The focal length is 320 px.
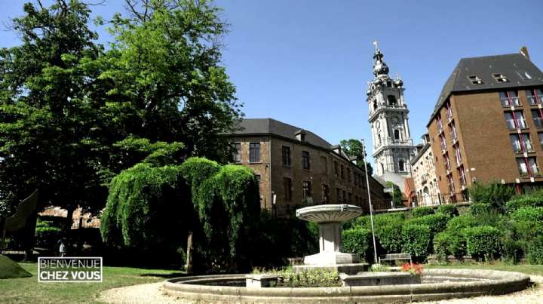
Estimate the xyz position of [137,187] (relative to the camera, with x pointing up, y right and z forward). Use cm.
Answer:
(-147, -553, 1340)

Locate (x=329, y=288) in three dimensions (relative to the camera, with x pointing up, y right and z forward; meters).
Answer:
(-2.63, 1.12, 6.24)

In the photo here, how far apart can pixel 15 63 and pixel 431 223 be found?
28050mm

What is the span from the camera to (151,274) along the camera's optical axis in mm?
14594

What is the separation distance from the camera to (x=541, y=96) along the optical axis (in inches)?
1206

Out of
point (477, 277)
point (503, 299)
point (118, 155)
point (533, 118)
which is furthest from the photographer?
point (533, 118)

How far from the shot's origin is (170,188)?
1444 cm

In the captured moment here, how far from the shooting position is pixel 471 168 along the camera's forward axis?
28.9 meters

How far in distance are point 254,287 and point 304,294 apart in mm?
1302

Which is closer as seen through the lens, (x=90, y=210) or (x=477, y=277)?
(x=477, y=277)

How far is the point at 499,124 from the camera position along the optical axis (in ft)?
98.1

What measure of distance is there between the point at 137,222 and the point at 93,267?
16.7 feet

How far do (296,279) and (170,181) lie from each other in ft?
26.8

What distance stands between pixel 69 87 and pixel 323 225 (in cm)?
1659

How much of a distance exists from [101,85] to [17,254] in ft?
38.7

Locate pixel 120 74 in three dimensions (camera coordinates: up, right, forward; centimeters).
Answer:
(419, -816, 1748)

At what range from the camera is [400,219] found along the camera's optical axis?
2298 centimetres

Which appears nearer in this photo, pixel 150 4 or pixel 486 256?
pixel 486 256

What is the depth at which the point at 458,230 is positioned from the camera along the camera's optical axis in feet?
61.1

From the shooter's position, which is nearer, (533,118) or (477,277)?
(477,277)

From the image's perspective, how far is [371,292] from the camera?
615cm

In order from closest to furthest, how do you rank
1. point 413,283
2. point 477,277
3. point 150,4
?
point 413,283, point 477,277, point 150,4

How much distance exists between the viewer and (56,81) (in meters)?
17.6
